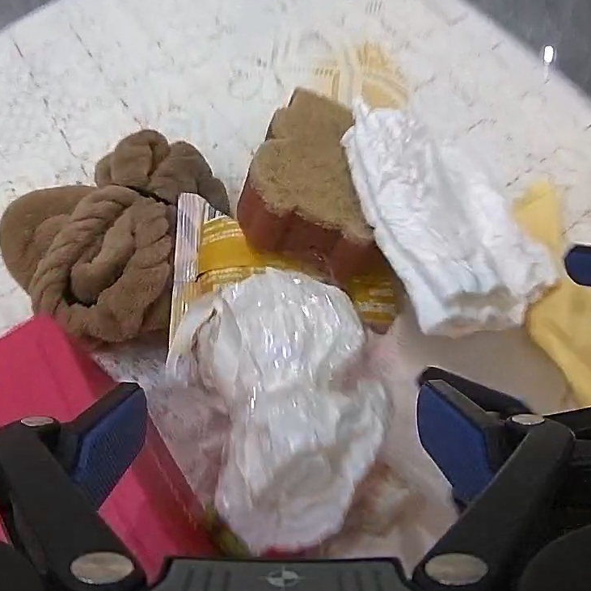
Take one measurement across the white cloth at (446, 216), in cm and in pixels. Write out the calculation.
True size: about 12.0 cm
Edges: (391, 109), (503, 327)
Apparent size = sqrt((503 - 391)^2 + (327 - 109)^2) = 245 px
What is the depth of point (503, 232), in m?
0.287
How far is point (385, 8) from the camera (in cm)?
44.6
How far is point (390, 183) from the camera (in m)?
0.277
